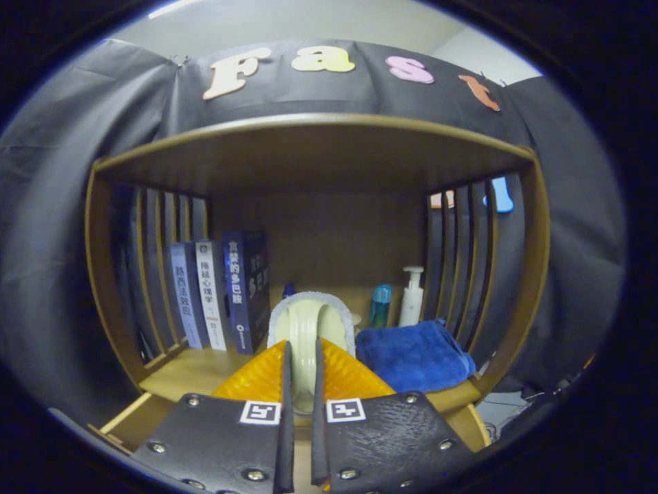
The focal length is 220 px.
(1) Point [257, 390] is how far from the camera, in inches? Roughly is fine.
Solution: 3 inches.
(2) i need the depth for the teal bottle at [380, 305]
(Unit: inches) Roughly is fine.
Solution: 17 inches.
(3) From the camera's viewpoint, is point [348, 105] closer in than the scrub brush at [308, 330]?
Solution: No.
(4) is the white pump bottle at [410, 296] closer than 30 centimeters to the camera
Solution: No.
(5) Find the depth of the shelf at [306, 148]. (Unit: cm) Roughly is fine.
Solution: 22 centimeters.
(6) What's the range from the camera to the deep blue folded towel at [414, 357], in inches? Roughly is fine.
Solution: 11 inches.
